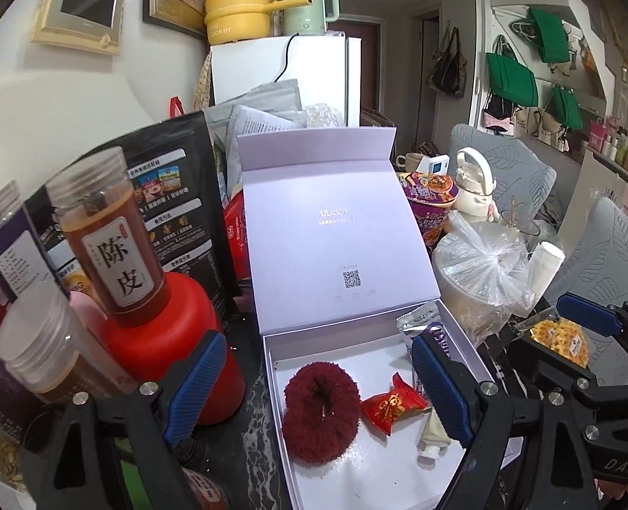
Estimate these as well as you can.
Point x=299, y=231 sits 319 mm from the camera.
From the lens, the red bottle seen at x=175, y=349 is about 163 mm away.
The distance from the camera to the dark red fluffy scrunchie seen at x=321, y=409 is 218 mm.
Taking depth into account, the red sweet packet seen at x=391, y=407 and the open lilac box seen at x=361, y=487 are 91 mm apart.
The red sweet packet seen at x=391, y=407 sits 221 mm from the camera.
